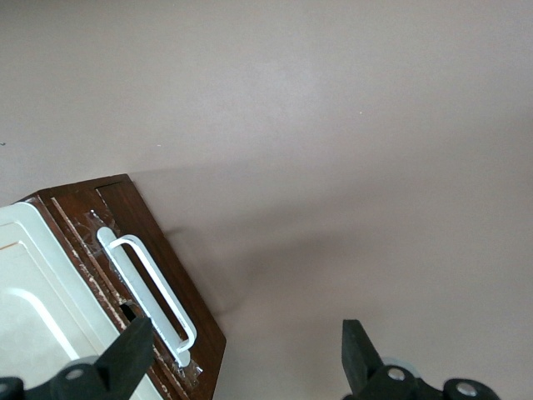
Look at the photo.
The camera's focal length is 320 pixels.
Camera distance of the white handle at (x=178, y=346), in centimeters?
Around 42.3 cm.
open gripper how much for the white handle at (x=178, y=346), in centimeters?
4.3 cm or so.
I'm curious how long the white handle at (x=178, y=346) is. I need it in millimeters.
Around 168 mm long.
